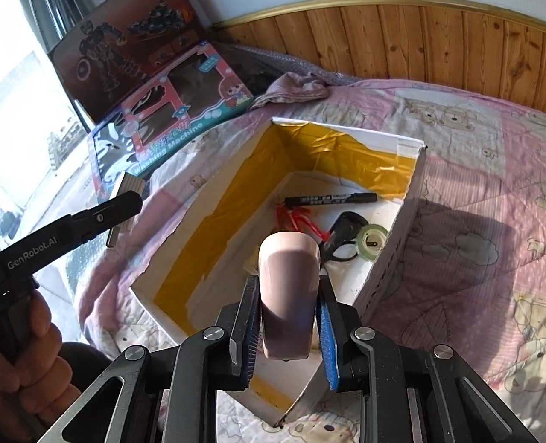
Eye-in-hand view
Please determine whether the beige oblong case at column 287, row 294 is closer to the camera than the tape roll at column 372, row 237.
Yes.
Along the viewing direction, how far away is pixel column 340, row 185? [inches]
About 15.8 in.
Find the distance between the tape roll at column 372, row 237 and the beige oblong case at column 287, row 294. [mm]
About 258 mm.
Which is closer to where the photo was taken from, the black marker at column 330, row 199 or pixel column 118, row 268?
The black marker at column 330, row 199.
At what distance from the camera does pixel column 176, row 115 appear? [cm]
About 60.4 cm.
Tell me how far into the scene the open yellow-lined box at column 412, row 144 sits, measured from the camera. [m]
About 0.259 m.
